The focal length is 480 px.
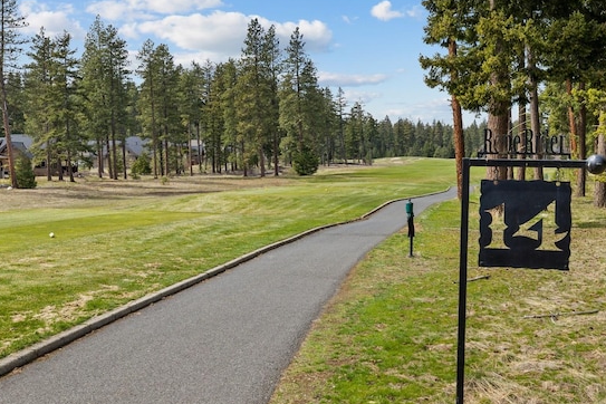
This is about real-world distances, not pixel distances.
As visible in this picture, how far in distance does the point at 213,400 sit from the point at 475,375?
3348 millimetres

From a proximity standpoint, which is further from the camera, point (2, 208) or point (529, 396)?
point (2, 208)

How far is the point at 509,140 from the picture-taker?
14.2 ft

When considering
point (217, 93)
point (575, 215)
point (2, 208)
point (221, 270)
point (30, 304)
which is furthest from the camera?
point (217, 93)

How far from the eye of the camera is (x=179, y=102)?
67.2 metres

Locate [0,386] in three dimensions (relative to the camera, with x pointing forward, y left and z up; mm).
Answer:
(6505, 4009, -2454)

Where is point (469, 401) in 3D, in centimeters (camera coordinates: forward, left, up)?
(547, -194, -232)

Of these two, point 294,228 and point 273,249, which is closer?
point 273,249

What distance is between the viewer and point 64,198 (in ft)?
138

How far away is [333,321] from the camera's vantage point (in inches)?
344

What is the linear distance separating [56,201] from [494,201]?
4223 centimetres

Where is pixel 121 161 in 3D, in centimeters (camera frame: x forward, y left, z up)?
(7961, 2956, 661)

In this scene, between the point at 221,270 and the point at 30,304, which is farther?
the point at 221,270

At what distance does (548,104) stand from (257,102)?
3424cm

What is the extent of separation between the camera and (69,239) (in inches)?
685

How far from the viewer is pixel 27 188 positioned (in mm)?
45555

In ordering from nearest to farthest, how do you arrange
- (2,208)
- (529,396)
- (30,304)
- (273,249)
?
1. (529,396)
2. (30,304)
3. (273,249)
4. (2,208)

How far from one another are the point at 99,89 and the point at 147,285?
54.5 meters

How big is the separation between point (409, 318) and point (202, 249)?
29.3 feet

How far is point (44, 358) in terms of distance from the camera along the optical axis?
740 cm

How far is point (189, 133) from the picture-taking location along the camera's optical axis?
73383 millimetres

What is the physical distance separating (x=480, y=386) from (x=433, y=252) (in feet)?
30.9

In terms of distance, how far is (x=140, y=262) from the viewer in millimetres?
13541
